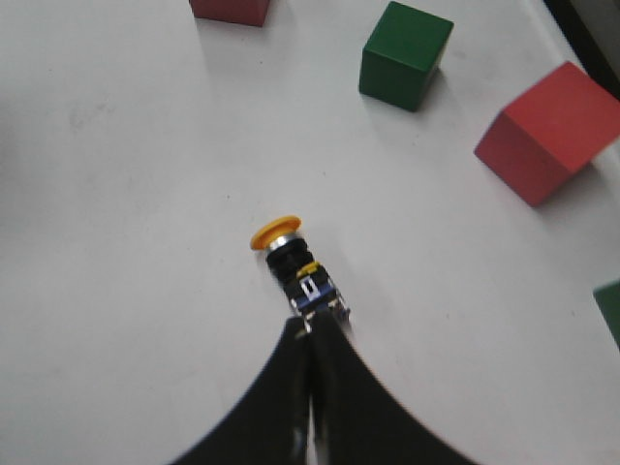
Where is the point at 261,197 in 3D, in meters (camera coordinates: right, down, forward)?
(-0.034, -0.018, 0.350)

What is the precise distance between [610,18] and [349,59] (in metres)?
0.186

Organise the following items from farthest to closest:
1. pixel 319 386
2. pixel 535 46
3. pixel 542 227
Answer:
pixel 535 46 → pixel 542 227 → pixel 319 386

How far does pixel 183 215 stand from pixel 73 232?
0.078m

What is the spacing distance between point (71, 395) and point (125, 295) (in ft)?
0.225

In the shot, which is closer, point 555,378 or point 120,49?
point 555,378

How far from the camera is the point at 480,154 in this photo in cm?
34.5

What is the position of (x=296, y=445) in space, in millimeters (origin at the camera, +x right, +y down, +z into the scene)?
(-1, 30, 64)

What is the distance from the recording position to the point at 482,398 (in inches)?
11.78

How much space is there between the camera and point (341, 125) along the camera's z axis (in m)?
0.366

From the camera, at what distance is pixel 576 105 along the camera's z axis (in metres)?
0.297

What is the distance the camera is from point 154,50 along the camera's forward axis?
392 millimetres

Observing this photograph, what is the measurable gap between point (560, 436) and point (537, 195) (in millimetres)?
151

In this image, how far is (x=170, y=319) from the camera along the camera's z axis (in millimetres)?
321

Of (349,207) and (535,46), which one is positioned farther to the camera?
(535,46)

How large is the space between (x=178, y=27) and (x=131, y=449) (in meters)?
0.318

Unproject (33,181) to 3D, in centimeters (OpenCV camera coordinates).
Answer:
(-20.2, -2.9, 35.5)

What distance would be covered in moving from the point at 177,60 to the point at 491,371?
327mm

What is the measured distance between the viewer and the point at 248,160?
1.180ft

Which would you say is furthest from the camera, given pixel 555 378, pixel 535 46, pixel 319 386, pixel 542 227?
pixel 535 46

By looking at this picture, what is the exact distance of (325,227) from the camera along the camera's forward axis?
340 mm

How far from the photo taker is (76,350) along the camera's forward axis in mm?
315

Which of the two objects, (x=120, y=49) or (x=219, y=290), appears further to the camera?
(x=120, y=49)
